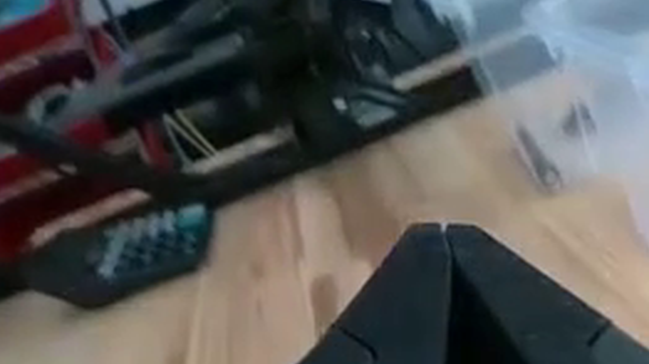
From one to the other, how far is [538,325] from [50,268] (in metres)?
0.710

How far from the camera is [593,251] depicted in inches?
17.92

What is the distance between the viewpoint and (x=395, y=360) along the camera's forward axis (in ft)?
0.224

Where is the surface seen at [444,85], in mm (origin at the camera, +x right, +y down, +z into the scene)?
(122, -98, 806)

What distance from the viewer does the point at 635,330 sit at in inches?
15.04

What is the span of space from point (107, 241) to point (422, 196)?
0.301 meters

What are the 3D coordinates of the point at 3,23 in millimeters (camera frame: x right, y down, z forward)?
(-903, -452, 2310)

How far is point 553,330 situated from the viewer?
0.242 ft

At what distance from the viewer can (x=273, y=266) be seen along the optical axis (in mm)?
617

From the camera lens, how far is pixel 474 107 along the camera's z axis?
0.752 metres

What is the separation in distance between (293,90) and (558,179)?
29.4cm

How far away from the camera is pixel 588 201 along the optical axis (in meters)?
0.509

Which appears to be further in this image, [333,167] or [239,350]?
[333,167]

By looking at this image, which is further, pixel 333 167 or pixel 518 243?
pixel 333 167

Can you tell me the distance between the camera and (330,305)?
0.525 meters

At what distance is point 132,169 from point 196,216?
8.1 centimetres

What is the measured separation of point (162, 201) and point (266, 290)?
239 mm

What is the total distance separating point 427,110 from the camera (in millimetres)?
774

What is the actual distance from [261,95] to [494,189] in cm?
26.8

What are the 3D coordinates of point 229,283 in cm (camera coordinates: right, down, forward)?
(-7.0, 7.5, 62.1)
